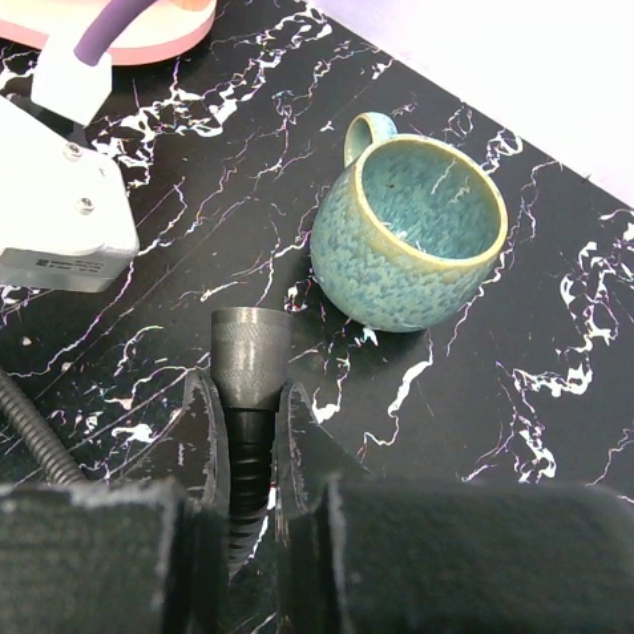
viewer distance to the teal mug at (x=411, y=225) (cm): 36.3
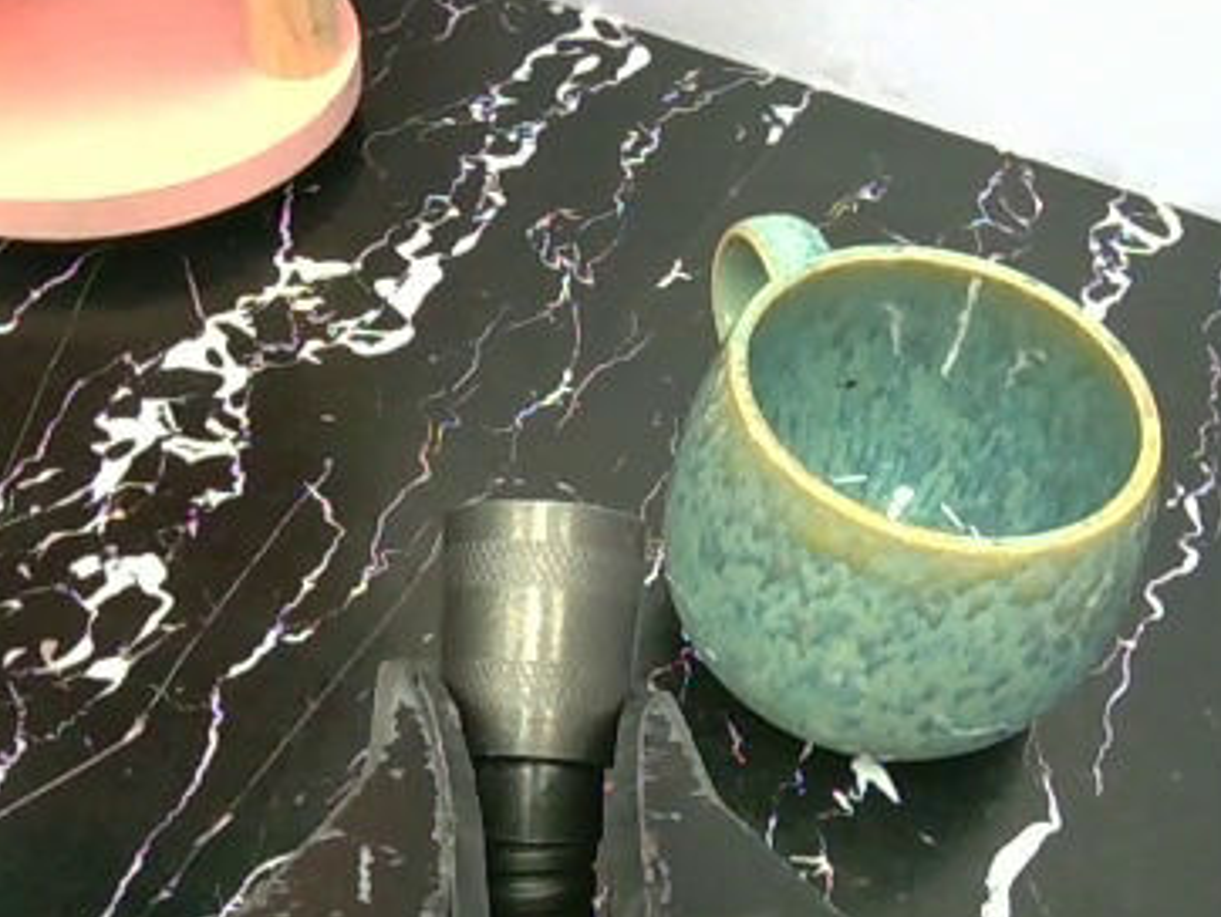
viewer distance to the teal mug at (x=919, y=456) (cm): 35.2
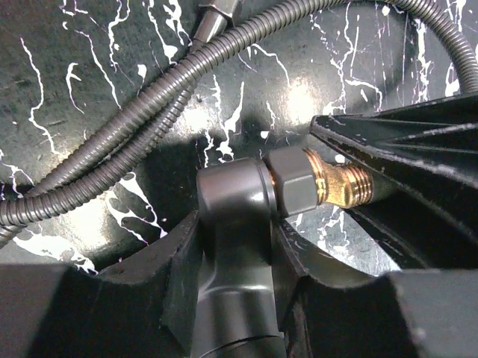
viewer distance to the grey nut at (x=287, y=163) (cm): 11.2
